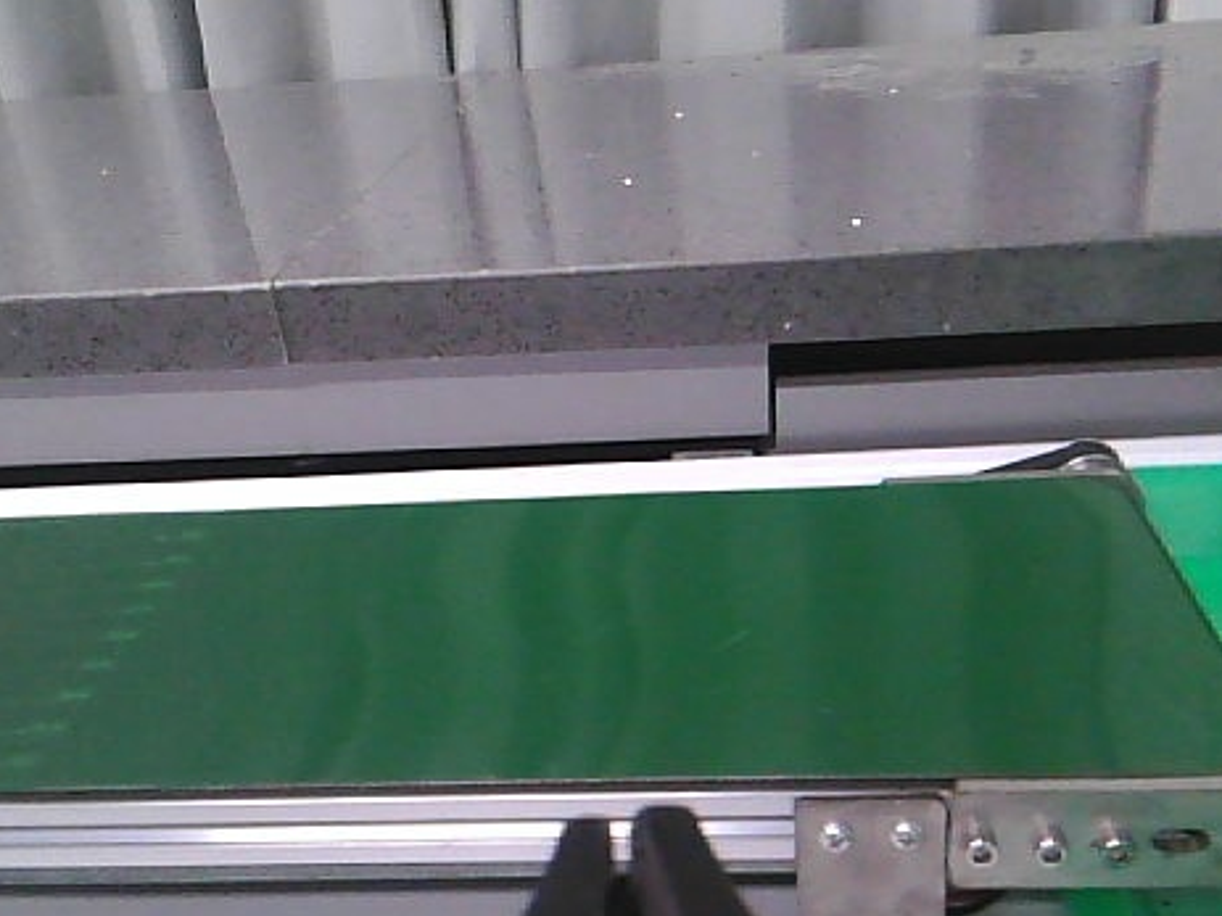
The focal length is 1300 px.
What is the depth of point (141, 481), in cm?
64.1
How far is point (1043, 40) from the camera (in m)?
1.01
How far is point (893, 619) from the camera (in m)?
0.35
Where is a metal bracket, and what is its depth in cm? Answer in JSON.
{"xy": [869, 851], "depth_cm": 29.2}
